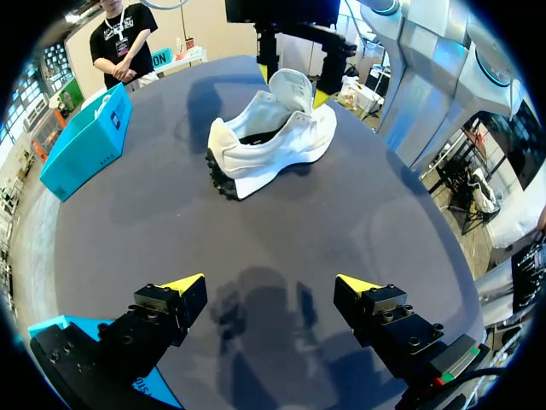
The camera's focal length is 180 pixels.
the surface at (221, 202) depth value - 28 cm
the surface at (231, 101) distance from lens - 45 cm
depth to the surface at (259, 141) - 29 cm
